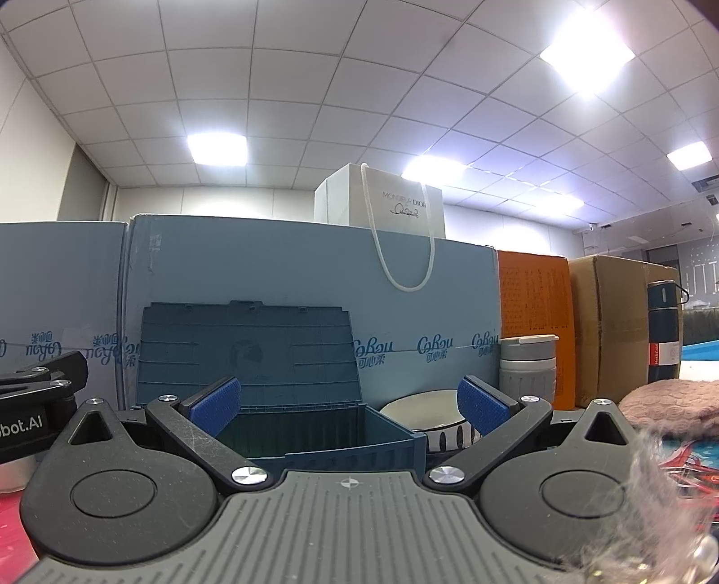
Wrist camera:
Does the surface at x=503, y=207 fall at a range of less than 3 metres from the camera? nope
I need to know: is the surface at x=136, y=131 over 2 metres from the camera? yep
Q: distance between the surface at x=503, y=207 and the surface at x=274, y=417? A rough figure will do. Somewhere around 5.0 metres.
